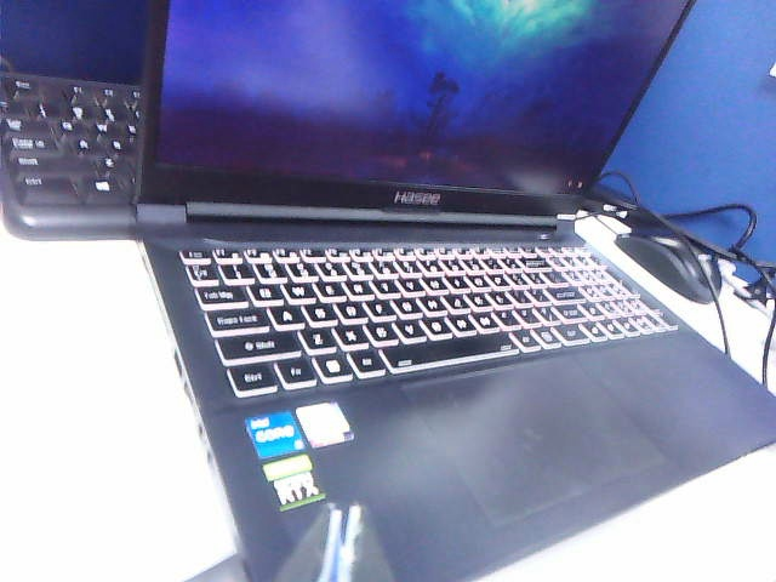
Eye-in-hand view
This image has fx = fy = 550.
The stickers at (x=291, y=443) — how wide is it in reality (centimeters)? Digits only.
2
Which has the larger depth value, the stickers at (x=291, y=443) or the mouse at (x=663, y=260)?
mouse
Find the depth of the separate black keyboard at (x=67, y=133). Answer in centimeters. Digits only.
33
